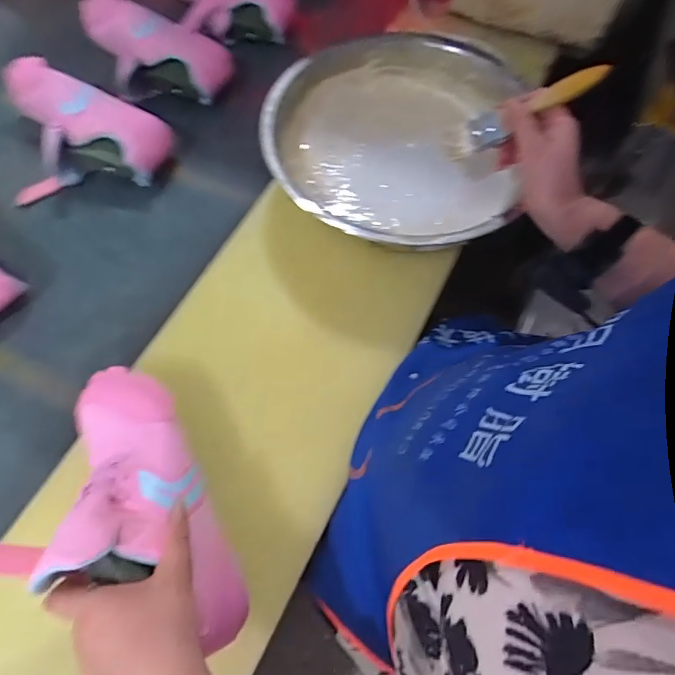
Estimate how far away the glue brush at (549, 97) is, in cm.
46.8
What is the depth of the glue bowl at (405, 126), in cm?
60.1
